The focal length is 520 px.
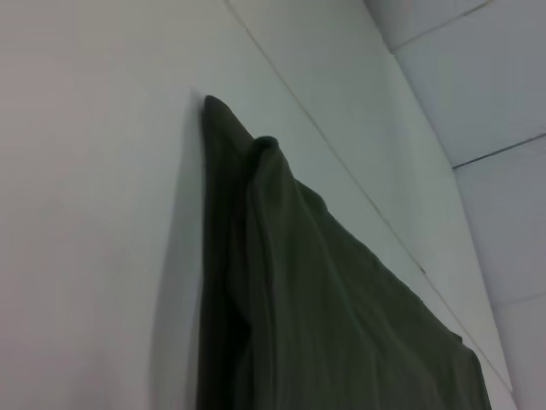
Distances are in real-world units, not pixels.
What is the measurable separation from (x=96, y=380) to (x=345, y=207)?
32.7cm

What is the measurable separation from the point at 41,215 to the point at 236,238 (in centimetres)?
11.6

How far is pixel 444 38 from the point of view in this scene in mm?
1004

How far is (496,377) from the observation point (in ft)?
2.699

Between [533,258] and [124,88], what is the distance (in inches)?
38.40

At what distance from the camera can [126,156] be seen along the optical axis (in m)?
0.234

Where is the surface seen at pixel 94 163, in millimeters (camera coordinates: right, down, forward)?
(-71, -18, 215)

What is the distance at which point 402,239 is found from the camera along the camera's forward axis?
0.607 meters

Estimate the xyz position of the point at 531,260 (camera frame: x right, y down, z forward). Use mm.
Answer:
(511, 101, 1017)

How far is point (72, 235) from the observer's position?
192 mm

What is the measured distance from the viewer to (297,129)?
43.5 cm

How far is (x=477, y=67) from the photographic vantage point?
1041mm

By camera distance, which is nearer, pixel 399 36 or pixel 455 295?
pixel 455 295

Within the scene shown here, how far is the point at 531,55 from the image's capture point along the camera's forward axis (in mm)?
1018

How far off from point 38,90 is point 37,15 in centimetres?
3.6

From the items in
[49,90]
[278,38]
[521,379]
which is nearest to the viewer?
[49,90]

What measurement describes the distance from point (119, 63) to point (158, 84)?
2.7 centimetres

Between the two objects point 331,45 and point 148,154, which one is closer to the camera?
point 148,154

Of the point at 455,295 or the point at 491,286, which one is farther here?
the point at 491,286

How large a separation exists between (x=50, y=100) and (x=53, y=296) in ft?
0.260

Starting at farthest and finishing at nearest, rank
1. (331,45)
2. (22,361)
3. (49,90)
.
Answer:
(331,45) > (49,90) > (22,361)

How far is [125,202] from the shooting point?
8.77 inches

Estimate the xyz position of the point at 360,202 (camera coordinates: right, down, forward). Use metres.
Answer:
(0.093, -0.005, 0.518)
